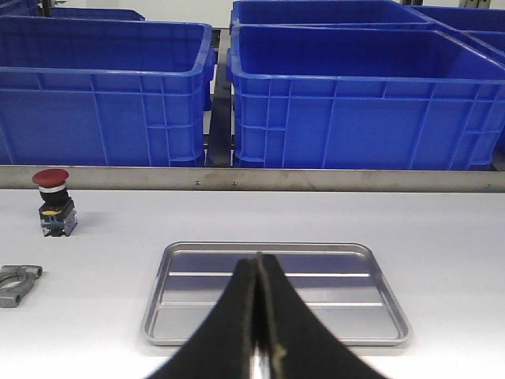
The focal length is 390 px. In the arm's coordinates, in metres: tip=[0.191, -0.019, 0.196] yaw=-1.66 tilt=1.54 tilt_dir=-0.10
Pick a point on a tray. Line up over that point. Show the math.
Tray: at (337, 278)
Spot straight below the gripper: below the picture
Gap right in the picture ≈ 0.095 m
Gap up in the picture ≈ 0.250 m
Picture right, in the arm's axes = (cos(yaw), sin(yaw)) = (cos(-1.66), sin(-1.66)) = (-0.089, -0.996)
Picture up, in the arm's axes = (-sin(yaw), cos(yaw)) = (0.996, -0.089)
Move = gap right · picture right + gap up · picture up = 0.095 · (-0.089, -0.996) + 0.250 · (0.996, -0.089) = (0.241, -0.117) m
Target = tip + move = (0.191, -0.019) + (0.241, -0.117) = (0.432, -0.136) m
Length of the move = √(0.241² + (-0.117)²) = 0.268 m
Lined up before the move (within 0.02 m)? 0.268 ≥ 0.02, so no
